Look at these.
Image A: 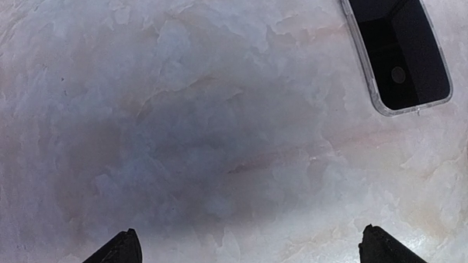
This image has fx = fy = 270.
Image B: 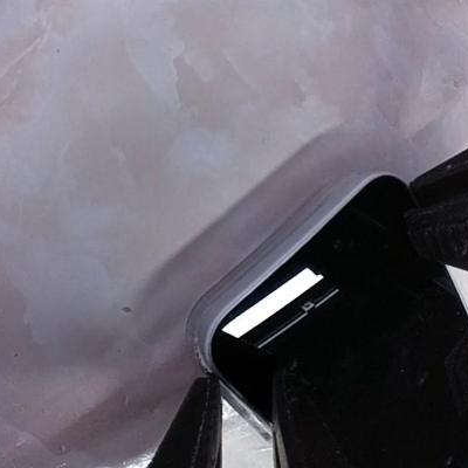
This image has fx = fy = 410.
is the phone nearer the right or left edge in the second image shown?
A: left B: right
B
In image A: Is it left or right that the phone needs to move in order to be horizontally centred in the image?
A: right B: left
B
